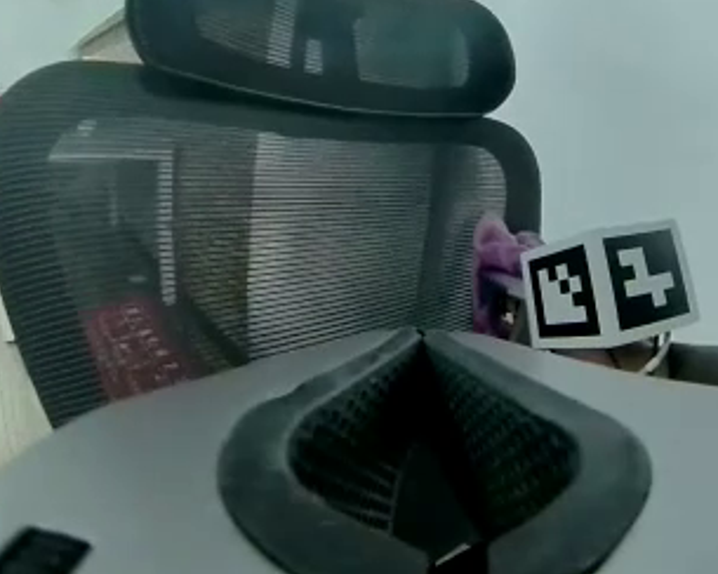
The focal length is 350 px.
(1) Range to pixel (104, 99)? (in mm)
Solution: About 193 mm from the camera.
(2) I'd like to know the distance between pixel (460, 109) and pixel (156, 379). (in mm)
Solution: I get 353 mm.
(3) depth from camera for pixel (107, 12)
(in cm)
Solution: 179.0 cm, roughly.
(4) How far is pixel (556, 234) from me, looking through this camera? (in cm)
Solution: Estimated at 50.9 cm.
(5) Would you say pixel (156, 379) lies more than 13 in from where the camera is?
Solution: No
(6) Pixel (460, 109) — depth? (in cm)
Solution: Close to 32.1 cm.
